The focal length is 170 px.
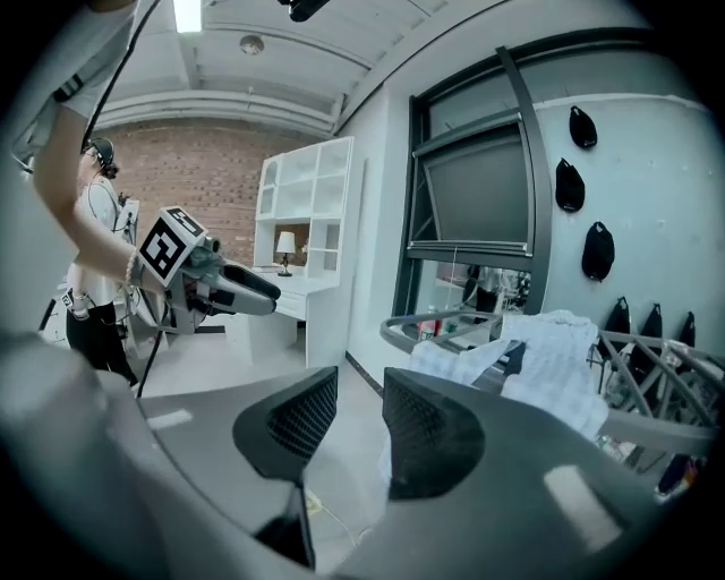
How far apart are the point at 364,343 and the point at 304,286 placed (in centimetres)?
64.0

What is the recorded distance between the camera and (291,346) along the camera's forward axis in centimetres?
163.5

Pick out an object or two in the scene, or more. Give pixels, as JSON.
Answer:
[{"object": "garment", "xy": [545, 364]}]

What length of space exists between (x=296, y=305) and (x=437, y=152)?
1.461 meters

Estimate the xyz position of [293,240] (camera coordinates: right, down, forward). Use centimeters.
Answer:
(-55.8, -34.7, 139.4)

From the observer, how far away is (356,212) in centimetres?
130.9

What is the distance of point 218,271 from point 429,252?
115.6 centimetres

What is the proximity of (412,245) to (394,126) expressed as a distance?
1.000 m

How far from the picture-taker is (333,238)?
1472 millimetres

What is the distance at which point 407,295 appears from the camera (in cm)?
139.8

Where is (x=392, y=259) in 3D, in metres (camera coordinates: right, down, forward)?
(0.255, -0.165, 1.298)

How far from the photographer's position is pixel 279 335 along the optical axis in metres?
1.492

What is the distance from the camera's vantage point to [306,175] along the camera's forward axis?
1.491 m

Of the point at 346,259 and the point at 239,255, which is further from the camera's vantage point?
the point at 239,255

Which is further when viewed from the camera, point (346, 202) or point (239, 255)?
point (239, 255)

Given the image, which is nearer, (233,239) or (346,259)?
(346,259)

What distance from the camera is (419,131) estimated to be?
3.906ft

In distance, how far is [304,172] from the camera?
4.821 ft
